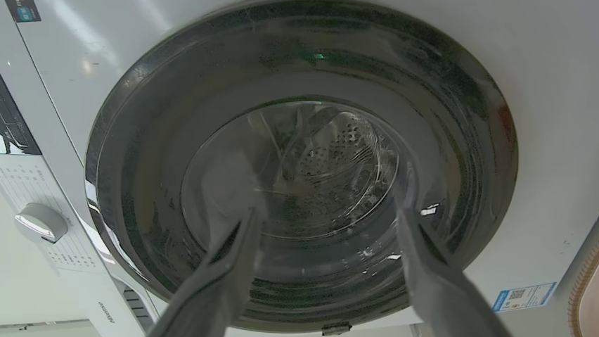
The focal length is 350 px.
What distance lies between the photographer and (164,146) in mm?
362

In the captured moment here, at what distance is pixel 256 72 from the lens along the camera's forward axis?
0.324 metres

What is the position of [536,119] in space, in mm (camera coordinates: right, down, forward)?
(279, -58, 394)

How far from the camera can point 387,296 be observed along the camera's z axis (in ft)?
1.684

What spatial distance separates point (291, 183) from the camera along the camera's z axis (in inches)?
18.99

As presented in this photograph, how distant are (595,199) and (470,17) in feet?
1.173

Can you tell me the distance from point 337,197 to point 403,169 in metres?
0.104

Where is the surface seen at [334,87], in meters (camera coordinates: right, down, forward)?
(0.033, -0.076, 0.335)

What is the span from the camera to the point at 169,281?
1.499ft

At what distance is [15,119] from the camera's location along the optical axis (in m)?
0.398

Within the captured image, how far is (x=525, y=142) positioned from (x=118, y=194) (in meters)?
0.475

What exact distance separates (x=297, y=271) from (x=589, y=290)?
1.288ft

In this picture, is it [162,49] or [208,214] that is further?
[208,214]

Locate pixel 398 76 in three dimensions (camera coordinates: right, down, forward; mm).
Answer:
(92, -86, 326)

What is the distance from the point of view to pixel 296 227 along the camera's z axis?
1.714ft

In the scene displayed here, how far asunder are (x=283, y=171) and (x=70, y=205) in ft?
0.890

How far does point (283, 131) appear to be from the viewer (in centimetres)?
43.2

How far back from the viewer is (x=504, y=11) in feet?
1.086

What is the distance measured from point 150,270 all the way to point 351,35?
1.201 feet

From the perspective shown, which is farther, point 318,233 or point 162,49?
point 318,233

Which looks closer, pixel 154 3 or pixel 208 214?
pixel 154 3
